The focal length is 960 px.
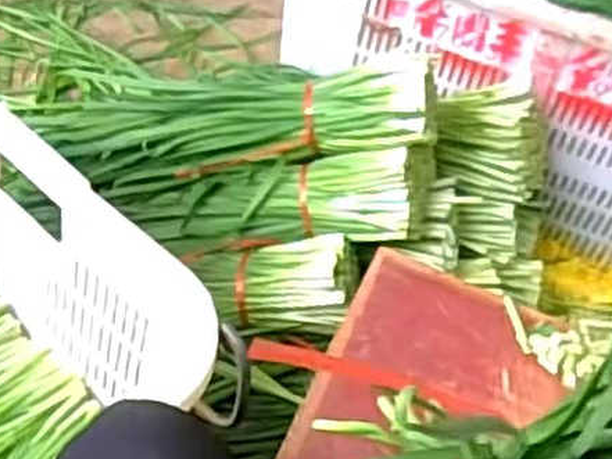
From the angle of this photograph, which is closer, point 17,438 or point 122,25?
point 17,438

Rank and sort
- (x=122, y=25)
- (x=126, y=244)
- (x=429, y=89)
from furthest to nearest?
1. (x=122, y=25)
2. (x=429, y=89)
3. (x=126, y=244)

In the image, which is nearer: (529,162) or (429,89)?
(429,89)

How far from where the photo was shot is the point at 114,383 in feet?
2.462

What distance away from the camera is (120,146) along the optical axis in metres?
0.932

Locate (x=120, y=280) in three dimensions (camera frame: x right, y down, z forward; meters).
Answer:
(-0.136, 0.038, 0.699)

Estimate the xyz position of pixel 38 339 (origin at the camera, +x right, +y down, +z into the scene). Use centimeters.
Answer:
(-23.3, 9.6, 82.4)

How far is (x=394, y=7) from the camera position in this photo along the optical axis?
1010 millimetres

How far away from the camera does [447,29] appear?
3.294 ft

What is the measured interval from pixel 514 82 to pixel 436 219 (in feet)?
0.547

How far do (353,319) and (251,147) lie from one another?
0.262m

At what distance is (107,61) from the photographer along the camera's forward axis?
1264mm

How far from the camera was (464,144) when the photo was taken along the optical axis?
3.257 feet

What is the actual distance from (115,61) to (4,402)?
0.616m

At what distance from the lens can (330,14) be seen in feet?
3.472

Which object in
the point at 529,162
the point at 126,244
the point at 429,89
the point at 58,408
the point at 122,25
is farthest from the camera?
the point at 122,25

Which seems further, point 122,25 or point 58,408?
point 122,25

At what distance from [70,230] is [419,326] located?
0.272 meters

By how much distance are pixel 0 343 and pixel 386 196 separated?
36.7 centimetres

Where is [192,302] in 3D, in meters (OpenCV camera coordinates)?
(-0.077, 0.050, 0.646)

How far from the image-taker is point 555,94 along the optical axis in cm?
101.5

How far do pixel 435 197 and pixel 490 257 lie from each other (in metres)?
0.092

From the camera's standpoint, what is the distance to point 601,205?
1.112 metres
